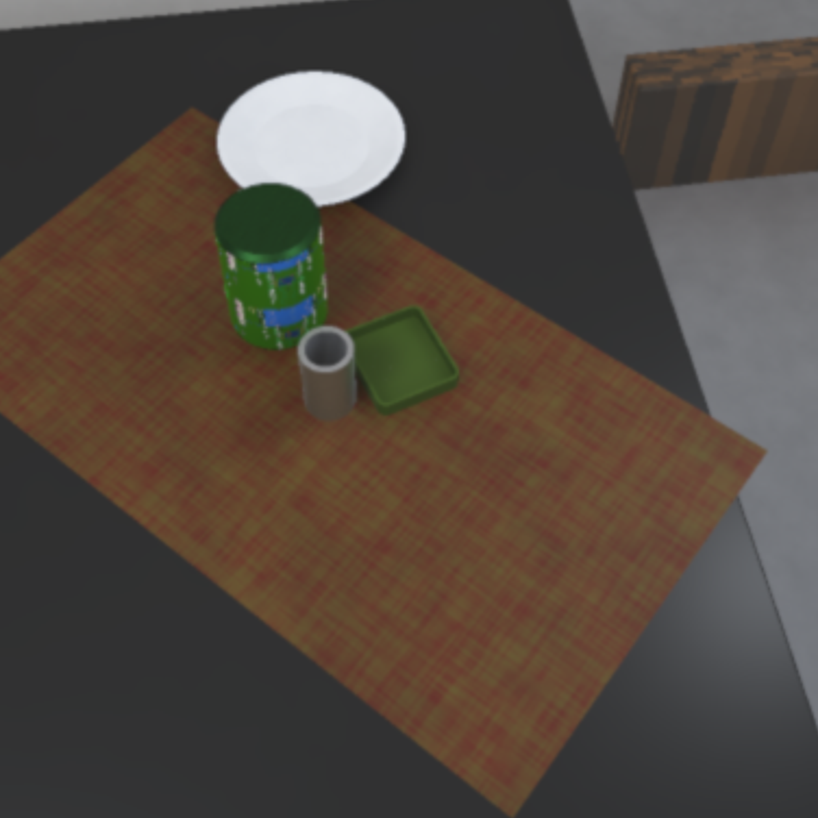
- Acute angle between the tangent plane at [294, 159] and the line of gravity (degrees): 90
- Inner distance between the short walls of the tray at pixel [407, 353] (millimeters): 68
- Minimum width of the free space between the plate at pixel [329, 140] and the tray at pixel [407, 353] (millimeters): 118
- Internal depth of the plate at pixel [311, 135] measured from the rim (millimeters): 10
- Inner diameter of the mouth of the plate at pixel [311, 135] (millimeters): 148
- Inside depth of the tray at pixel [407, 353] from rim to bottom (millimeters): 11
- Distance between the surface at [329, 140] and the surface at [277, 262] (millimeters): 240
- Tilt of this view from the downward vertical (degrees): 32
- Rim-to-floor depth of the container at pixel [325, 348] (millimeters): 55
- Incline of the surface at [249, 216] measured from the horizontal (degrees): 0
